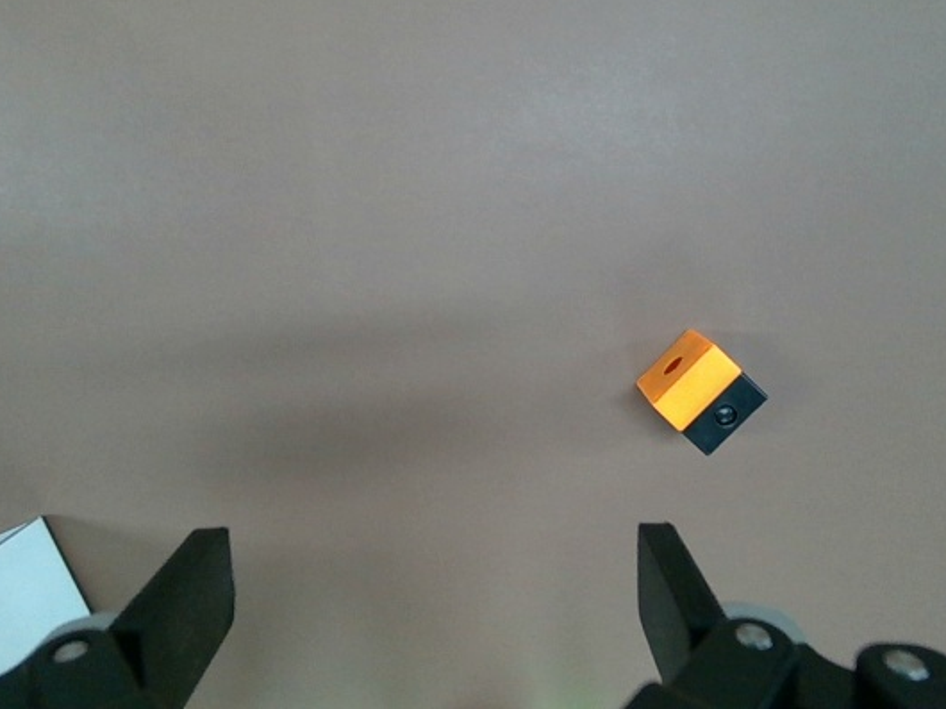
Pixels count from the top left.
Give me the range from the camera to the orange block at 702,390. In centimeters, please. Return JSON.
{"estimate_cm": 56.2}

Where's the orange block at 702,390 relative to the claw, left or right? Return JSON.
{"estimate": "right"}

